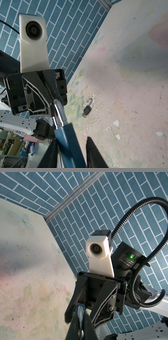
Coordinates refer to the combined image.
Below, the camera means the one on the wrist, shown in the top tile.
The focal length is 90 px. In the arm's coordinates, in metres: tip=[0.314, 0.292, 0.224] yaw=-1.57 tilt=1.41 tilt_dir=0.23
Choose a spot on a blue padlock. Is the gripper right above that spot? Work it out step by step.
Blue padlock: at (69, 140)
Going straight down, the gripper lands at: (160, 167)
Error right in the image ≈ 0.018 m (measured in the arm's xy plane; from this camera angle, the point appears left of the landing spot)
Error up in the image ≈ -0.006 m (measured in the arm's xy plane; from this camera angle, the point appears above the landing spot)
Image right, in the arm's axes = (cos(yaw), sin(yaw)) = (cos(-1.57), sin(-1.57)) = (0.001, -1.000)
Image up, in the arm's axes = (-sin(yaw), cos(yaw)) = (1.000, 0.001)
Move = error right × image right + error up × image up = 0.018 × (0.001, -1.000) + (-0.006) × (1.000, 0.001) = (-0.006, -0.018) m
New position = tip + move = (0.314, 0.292) + (-0.006, -0.018) = (0.308, 0.274) m
Length of the move = √((-0.006)² + (-0.018)²) = 0.019 m
Lined up (within 0.02 m)? 0.019 < 0.02, so yes
